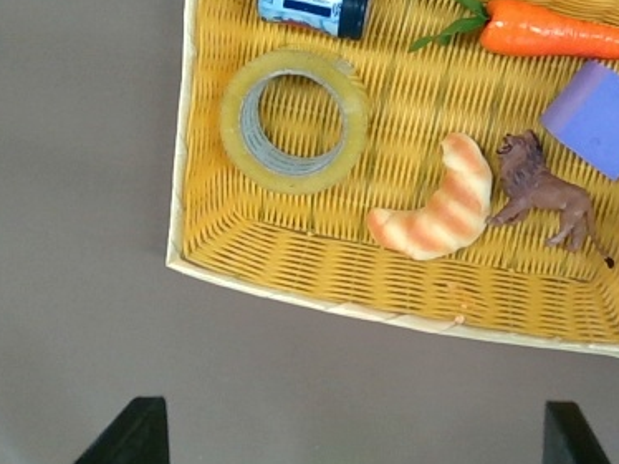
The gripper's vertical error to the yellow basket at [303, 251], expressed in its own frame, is 4.1 cm down.
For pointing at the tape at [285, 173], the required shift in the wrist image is up.
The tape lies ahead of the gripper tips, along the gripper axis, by 34.4 cm.
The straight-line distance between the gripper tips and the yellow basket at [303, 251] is 38.7 cm.
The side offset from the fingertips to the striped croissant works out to 4.7 cm to the right.
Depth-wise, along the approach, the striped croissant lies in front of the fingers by 34.6 cm.
